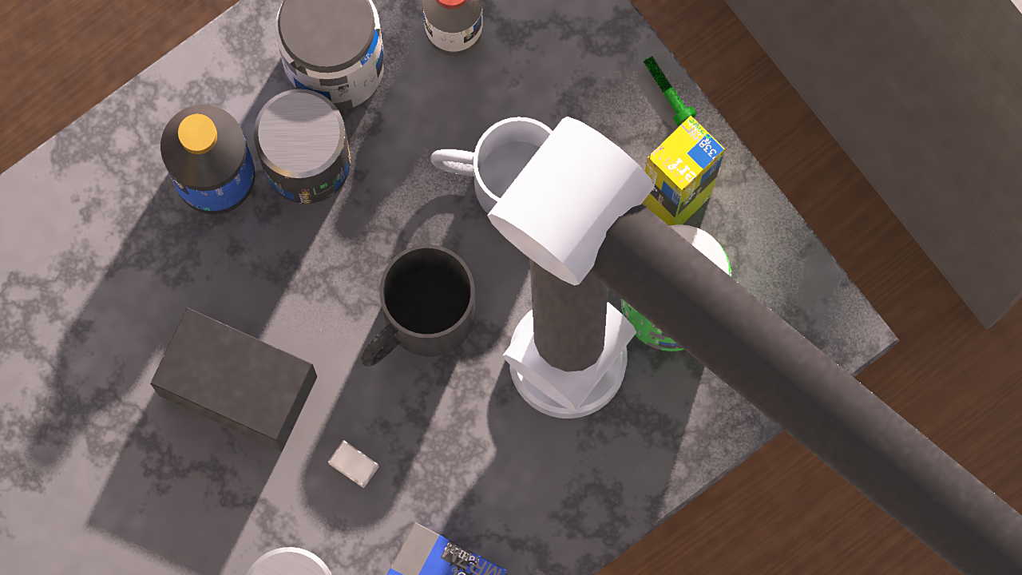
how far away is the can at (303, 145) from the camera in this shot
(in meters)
2.63
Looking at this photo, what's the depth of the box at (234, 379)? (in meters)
2.63
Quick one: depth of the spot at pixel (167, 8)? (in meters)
3.42
